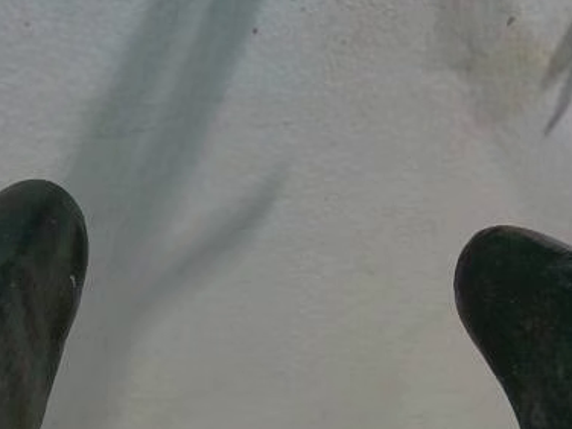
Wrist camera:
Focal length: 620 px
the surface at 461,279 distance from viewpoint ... 0.11 meters
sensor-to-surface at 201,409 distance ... 0.36 meters
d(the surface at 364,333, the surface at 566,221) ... 0.16 meters
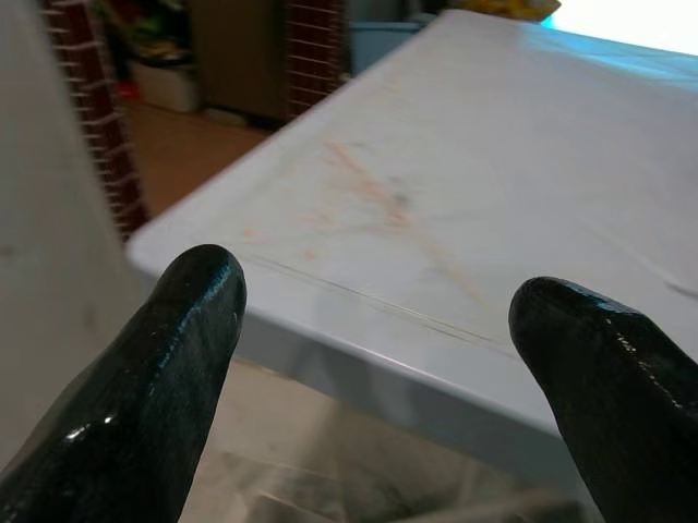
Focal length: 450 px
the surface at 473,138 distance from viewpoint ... 0.34 meters
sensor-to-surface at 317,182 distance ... 0.28 meters
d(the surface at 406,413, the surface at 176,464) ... 0.14 meters
